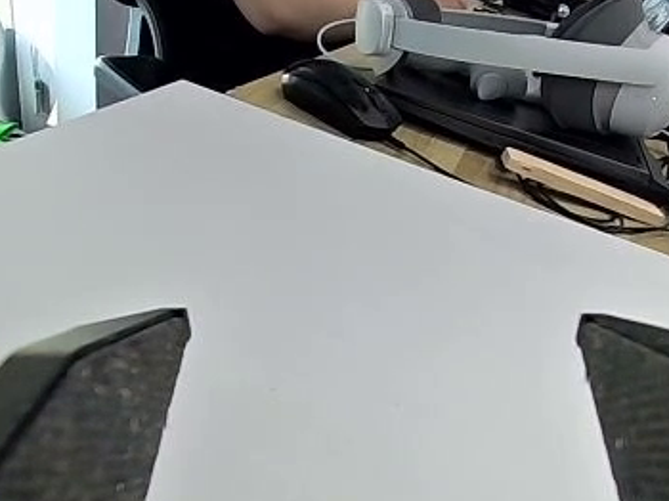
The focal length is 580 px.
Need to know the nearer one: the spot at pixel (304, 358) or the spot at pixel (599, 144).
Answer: The spot at pixel (304, 358)
